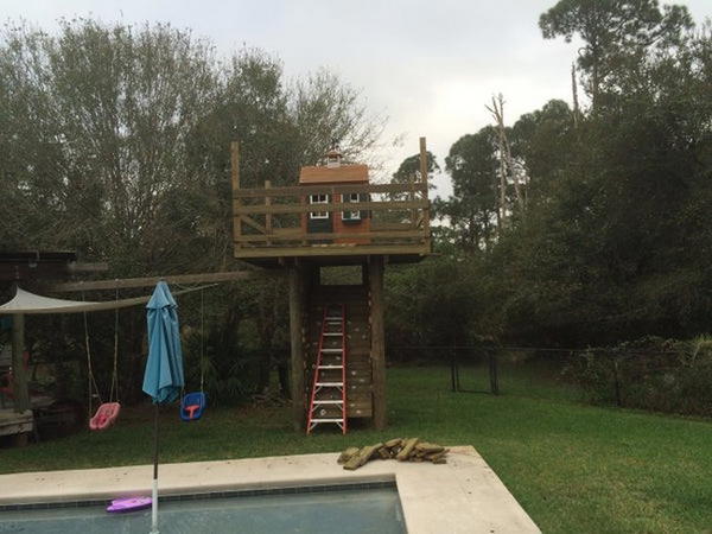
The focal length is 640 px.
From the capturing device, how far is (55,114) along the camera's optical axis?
1240cm

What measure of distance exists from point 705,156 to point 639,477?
11393mm

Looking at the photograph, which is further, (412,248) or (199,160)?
(199,160)

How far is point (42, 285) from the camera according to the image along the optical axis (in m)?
10.7

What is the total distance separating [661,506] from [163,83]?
11653mm

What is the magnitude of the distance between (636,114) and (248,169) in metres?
9.95

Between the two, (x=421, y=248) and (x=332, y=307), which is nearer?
(x=421, y=248)

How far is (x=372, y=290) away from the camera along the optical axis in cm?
1137

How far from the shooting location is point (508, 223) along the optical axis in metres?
31.8

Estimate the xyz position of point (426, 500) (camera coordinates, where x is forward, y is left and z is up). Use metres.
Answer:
(6.21, -0.69, -2.27)

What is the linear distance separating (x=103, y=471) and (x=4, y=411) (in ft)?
12.4

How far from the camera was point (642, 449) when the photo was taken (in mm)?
8773

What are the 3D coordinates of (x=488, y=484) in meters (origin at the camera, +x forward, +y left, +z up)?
(6.67, -1.38, -2.28)

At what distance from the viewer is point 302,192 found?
1068 centimetres

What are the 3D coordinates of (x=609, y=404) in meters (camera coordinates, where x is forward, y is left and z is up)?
(13.95, -5.54, -3.00)

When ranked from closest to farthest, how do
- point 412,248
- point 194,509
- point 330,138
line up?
point 194,509 < point 412,248 < point 330,138

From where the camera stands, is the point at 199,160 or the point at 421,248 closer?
the point at 421,248

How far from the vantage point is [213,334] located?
1595 centimetres

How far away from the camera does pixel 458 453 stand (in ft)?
27.0

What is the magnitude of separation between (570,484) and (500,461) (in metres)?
1.33

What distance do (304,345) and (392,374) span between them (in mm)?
10917

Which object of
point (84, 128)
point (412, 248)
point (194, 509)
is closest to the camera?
point (194, 509)

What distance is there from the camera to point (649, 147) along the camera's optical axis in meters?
16.6
